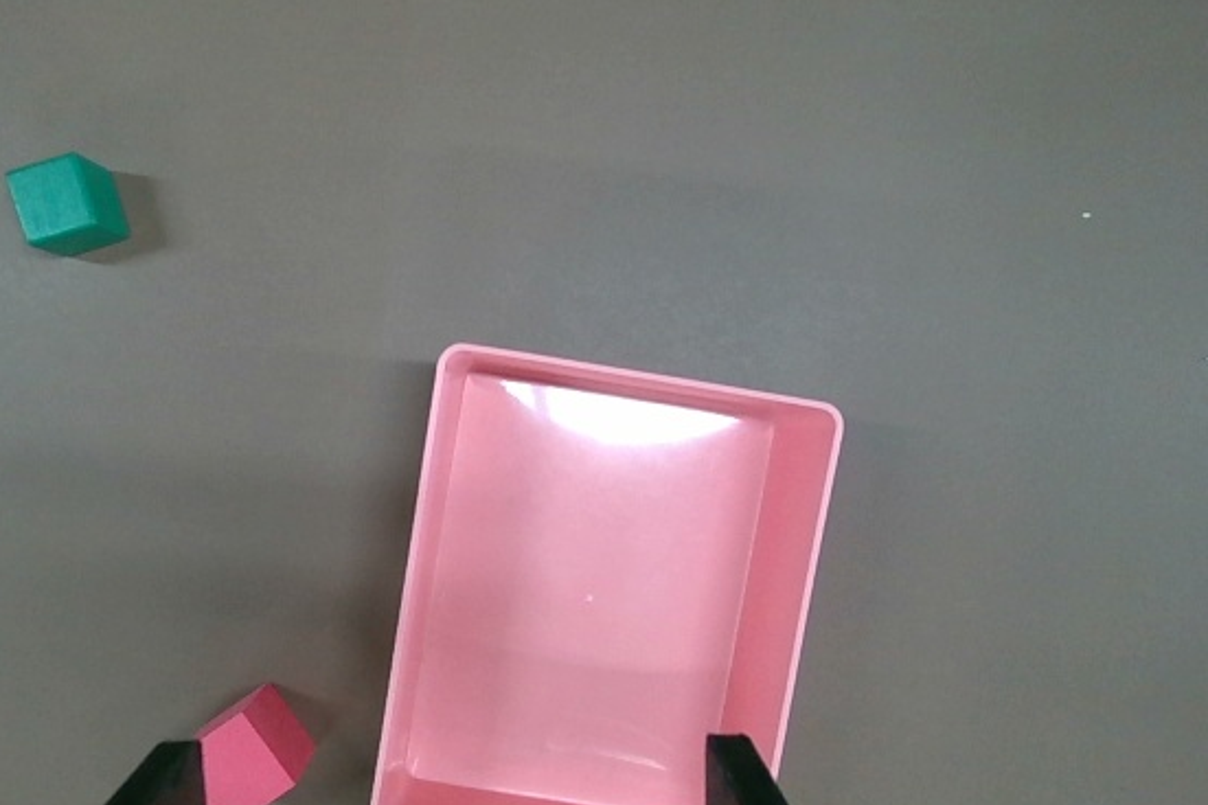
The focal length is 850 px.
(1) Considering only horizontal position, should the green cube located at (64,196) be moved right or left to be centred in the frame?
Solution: Right.
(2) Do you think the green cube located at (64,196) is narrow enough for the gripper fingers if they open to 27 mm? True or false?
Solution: False.
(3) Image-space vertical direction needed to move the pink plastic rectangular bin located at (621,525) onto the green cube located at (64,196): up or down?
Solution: Up.
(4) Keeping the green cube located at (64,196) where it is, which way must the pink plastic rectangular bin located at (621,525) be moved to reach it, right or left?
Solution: Left.
